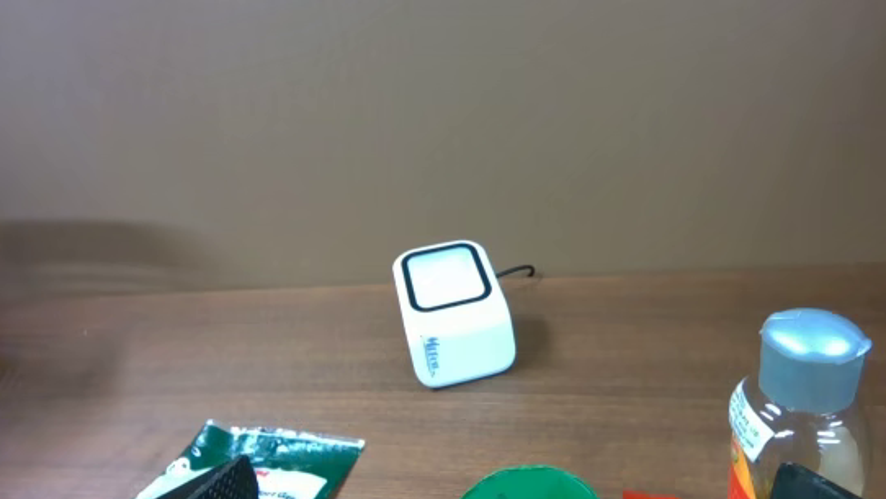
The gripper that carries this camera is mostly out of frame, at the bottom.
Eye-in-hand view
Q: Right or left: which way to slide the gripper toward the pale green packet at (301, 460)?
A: left
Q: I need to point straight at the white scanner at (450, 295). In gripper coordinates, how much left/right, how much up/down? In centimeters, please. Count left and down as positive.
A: 5.6, 12.0
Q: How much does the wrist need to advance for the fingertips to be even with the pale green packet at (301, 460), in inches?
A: 8.9
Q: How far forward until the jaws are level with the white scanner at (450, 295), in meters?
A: 0.343
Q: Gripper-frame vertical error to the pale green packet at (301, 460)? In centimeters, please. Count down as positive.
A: 19.9
